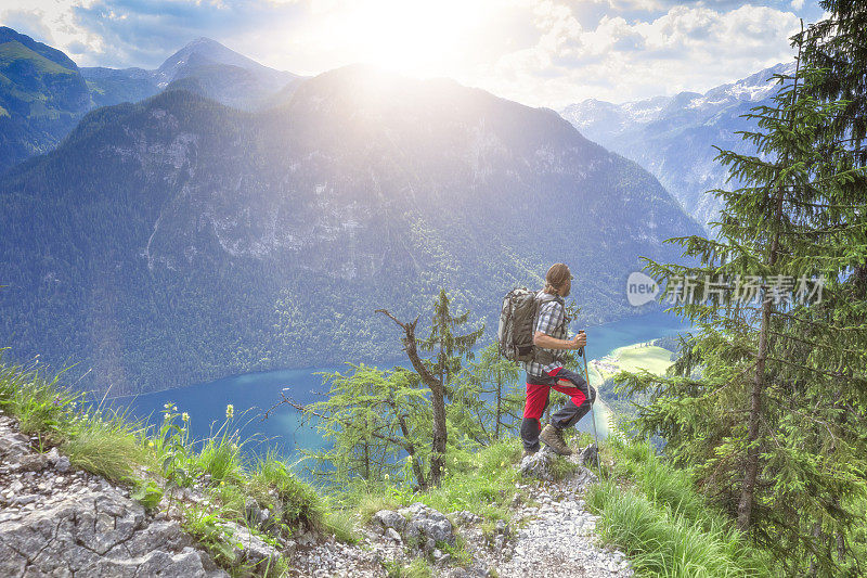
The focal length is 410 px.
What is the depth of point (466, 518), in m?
4.27
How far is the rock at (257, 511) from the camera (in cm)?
295.7
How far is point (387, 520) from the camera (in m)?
3.88
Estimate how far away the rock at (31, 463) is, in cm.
233.6
